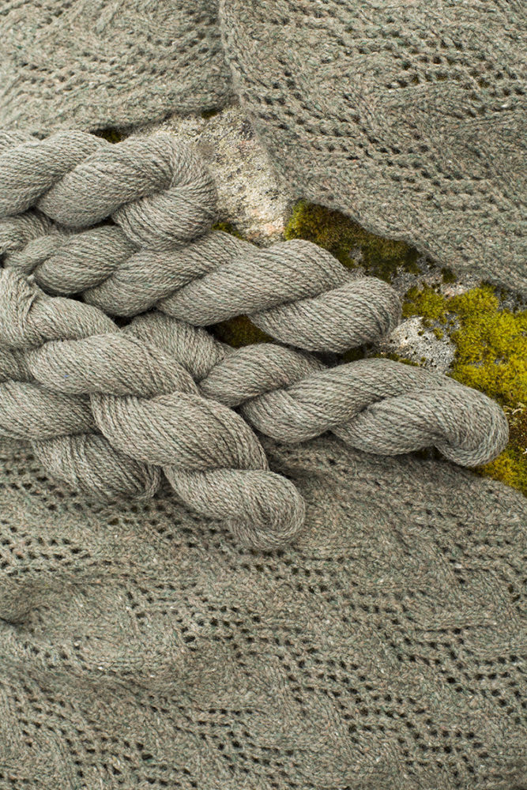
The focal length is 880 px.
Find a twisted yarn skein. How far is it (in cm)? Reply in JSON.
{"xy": [336, 397], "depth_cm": 47.9}
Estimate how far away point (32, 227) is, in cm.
51.0
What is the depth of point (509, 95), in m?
0.49
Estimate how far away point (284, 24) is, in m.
0.50
